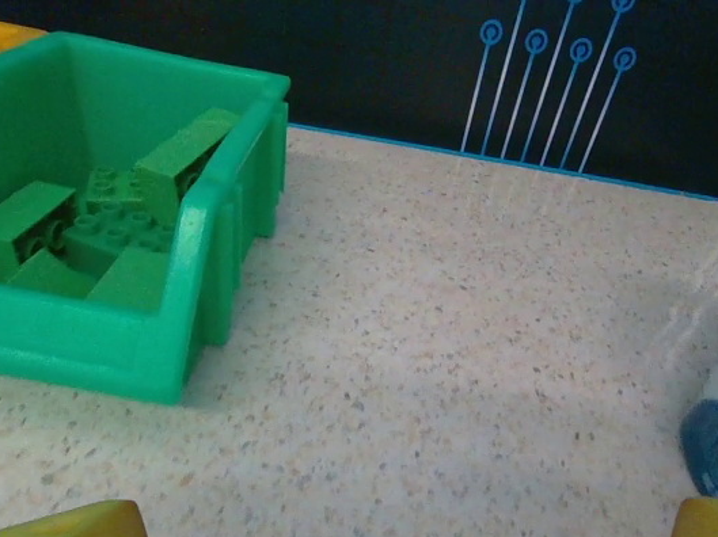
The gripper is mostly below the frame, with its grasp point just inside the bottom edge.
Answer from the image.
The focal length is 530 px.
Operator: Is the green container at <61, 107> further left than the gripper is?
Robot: Yes.
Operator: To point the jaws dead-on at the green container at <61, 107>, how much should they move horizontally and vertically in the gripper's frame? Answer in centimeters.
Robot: 17.1 to the left, 5.6 up
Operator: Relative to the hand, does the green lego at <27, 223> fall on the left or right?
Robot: left
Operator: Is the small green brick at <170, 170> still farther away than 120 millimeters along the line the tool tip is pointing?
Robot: Yes.
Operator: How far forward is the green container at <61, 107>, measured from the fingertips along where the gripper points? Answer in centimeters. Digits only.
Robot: 21.6
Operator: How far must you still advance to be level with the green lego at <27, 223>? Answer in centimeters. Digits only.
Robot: 14.5
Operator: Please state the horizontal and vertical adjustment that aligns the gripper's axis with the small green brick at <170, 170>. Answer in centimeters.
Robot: 10.3 to the left, 3.3 up
